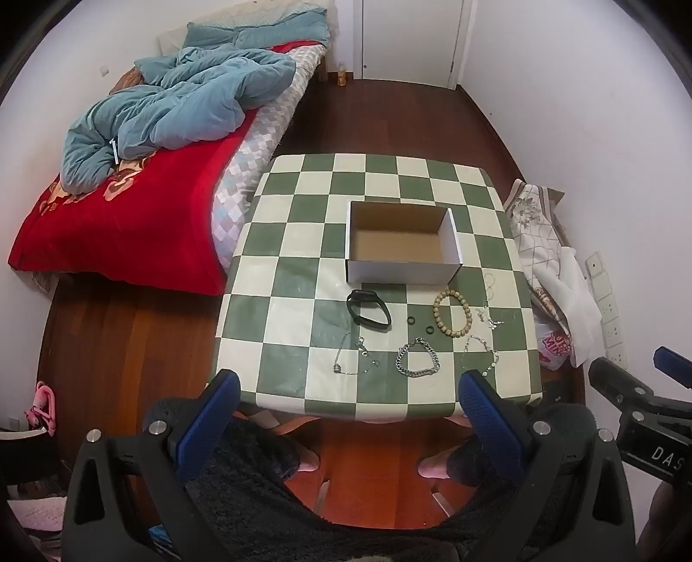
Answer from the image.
Input: How far apart, point to point, are the open box near [402, 270] and the beads near [468, 322] (millimetres)? A rough figure will do. Say it as you would aloud.
Output: One hundred forty-three millimetres
Input: How much more distant than the open box near [402, 270] is the point at [232, 224] (millimetres)? A rough figure will do. Say it as you would aloud.
Output: One hundred twenty-six millimetres
Input: How distant is the table near [303, 277] from the point at [232, 224] (millimetres)? A rough figure will do. Say it as you would aloud.
Output: Two hundred thirty-four millimetres
